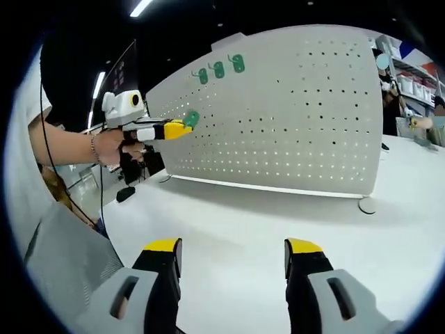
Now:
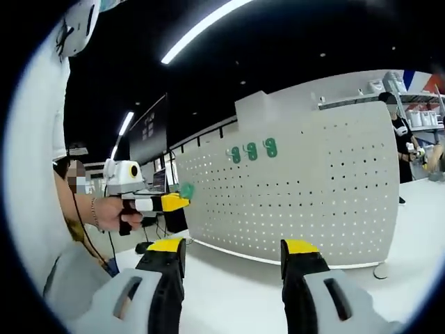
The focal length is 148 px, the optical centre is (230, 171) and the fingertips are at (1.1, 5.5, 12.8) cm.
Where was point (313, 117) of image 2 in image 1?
[283, 36]
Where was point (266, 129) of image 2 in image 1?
[233, 48]
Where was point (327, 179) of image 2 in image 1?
[301, 104]
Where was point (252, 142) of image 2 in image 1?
[218, 62]
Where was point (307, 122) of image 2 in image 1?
[277, 38]
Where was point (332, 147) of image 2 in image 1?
[306, 70]
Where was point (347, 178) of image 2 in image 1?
[323, 106]
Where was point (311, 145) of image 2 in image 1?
[282, 62]
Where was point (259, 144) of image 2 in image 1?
[226, 61]
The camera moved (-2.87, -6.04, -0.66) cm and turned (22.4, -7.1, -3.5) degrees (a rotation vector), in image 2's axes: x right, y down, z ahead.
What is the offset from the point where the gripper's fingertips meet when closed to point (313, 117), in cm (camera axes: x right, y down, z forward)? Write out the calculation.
Same point in image 1: (283, 36)
Lens distortion: too large to triangulate
Depth ≈ 26.2 cm
Right of the camera ≈ 17.4 cm
Down from the camera ≈ -11.3 cm
Offset = (right, down, depth) - fingertips = (17.4, -11.3, 26.2) - (1.1, 5.5, 12.8) = (16.3, -16.8, 13.4) cm
If I closed now, would that point be between the fingertips? no
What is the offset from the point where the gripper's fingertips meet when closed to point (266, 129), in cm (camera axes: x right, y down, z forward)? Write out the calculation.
Same point in image 1: (233, 48)
Lens distortion: noticeable, but triangulation still works here
Without the rotation = (233, 48) rotated by (-22.4, 7.1, 3.5) degrees = (254, 125)
Disparity in x = 254 - 266 = -12 px
Pixels from centre = 254 - 230 = 24 px
Depth = (focal length × move right - pixels from centre × move ahead) / disparity = (148 × (-2.87) - 24 × (-0.66)) / (-12) = (-424.76 - (-15.84)) / (-12) = -408.92 / (-12) = 34.1 cm
Right of the camera ≈ 8.7 cm
Down from the camera ≈ -10.1 cm
Offset = (right, down, depth) - fingertips = (8.7, -10.1, 34.1) - (1.1, 5.5, 12.8) = (7.6, -15.6, 21.3) cm
If I closed now, would that point be between the fingertips? no
